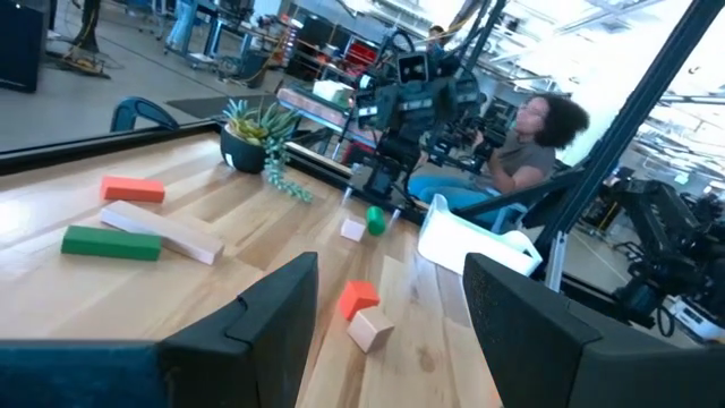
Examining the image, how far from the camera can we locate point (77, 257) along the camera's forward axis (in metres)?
0.32

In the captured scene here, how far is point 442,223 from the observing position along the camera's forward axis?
23.79 inches

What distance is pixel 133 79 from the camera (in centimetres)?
373.9

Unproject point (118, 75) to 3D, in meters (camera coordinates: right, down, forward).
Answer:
(-2.515, -1.346, 3.705)

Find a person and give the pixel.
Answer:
[532,141]

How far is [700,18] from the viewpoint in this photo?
60.4 cm

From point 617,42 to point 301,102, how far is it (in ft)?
12.18

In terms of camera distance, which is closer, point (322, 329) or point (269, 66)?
point (322, 329)

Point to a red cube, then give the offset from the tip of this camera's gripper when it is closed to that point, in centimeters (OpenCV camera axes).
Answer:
(359, 297), offset (-1.6, 7.6, 27.8)

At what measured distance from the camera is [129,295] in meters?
0.30

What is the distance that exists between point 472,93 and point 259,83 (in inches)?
178.05

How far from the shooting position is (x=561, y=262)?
722mm

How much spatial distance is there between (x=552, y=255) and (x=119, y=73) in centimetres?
448.6

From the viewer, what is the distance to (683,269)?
719 mm

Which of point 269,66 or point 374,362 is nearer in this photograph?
point 374,362

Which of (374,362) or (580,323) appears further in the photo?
(374,362)

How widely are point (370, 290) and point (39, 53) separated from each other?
131.94 inches

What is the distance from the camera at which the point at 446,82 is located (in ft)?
1.70

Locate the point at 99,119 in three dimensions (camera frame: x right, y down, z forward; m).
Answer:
(-1.964, -0.649, 2.683)
